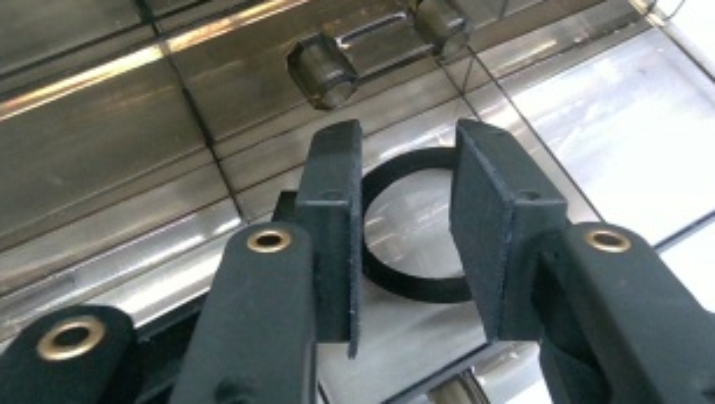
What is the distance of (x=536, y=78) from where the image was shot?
0.157 meters

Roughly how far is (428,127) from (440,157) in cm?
1.2

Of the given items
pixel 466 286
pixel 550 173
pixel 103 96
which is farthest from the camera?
pixel 550 173

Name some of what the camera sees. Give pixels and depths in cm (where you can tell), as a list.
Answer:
- chrome handle (372,40): 9.7 cm
- black ring (414,290)
- bottom drawer (622,127): 15.0 cm

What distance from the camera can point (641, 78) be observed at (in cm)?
15.8

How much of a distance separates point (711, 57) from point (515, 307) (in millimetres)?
147

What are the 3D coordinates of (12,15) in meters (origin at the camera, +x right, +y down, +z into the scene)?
(-0.043, -0.024, 0.064)

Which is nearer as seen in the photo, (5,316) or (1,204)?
(1,204)

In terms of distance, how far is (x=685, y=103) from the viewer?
0.153 meters

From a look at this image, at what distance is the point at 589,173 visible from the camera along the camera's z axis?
0.469ft

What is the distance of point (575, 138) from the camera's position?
0.486 feet

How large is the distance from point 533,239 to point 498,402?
2.65 inches

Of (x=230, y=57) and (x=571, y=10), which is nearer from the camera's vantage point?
(x=230, y=57)

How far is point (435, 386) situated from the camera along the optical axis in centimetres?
9.1

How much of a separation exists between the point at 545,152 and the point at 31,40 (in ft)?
0.414

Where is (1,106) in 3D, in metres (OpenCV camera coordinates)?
(-0.050, -0.014, 0.073)

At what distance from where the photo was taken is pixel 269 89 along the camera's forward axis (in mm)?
98

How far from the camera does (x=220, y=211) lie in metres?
0.138
